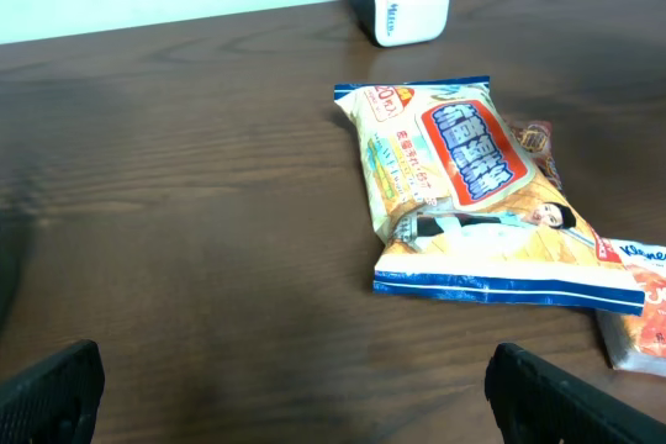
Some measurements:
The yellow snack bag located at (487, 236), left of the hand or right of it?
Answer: right
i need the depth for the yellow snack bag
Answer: 8.2 inches
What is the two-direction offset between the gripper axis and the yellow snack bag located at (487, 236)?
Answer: right: 4.1 inches, then down: 1.0 inches
